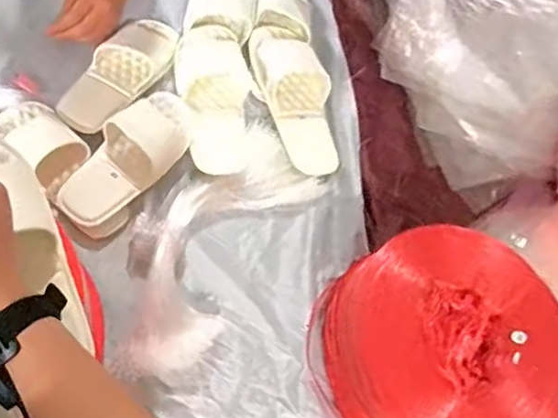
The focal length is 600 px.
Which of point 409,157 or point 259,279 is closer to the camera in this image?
point 259,279

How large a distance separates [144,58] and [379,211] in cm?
41.3

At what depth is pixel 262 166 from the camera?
0.88m

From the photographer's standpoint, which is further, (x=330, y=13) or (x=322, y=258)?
(x=330, y=13)

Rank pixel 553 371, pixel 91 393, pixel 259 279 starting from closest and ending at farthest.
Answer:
pixel 91 393, pixel 553 371, pixel 259 279

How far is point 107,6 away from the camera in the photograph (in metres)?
0.87

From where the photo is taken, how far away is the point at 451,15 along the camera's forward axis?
1.06 meters

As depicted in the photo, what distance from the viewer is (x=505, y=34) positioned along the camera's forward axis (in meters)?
1.07

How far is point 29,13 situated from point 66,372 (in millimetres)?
693

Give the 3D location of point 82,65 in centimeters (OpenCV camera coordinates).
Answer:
(-29.5, -21.4, 86.8)

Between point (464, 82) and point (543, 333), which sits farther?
point (464, 82)

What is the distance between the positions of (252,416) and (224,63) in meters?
0.50

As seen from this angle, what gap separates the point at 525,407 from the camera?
74.3 centimetres

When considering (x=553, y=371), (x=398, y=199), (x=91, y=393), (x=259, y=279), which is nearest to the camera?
(x=91, y=393)

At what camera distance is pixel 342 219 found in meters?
0.90

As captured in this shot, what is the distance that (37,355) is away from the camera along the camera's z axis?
0.37 m

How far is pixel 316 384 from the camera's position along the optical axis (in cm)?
79.6

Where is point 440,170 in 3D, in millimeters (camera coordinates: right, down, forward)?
(221, -53, 960)

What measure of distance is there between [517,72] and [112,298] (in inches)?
28.08

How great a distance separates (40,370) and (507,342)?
0.57 metres

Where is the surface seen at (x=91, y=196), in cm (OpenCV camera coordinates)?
(-25.7, -1.8, 78.6)

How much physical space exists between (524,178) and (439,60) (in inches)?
8.56

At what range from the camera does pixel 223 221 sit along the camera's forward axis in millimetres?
851
